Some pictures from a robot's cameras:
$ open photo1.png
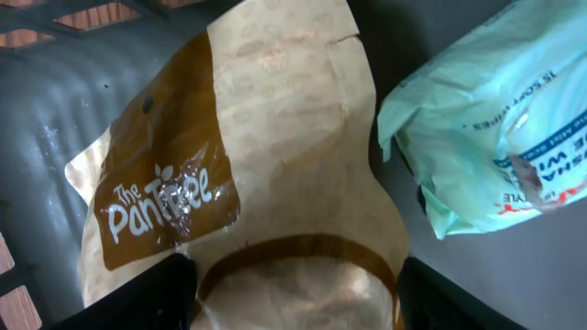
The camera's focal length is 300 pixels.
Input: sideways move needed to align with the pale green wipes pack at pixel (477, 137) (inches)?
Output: 1.9 inches to the right
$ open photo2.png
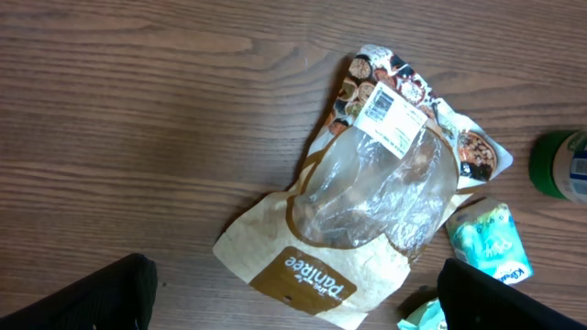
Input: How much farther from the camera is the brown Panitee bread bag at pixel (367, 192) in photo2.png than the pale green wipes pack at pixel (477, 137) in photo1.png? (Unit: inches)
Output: 5.6 inches
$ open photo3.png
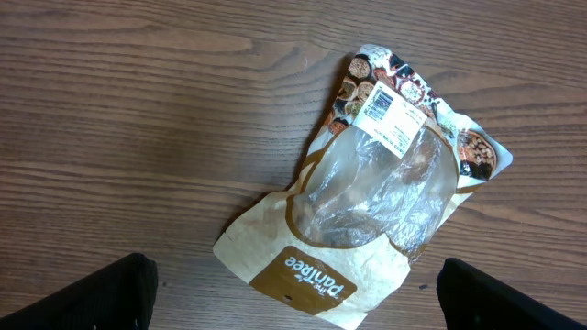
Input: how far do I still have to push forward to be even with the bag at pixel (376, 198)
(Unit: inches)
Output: around 4.6 inches
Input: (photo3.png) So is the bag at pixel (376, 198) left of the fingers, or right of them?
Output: right
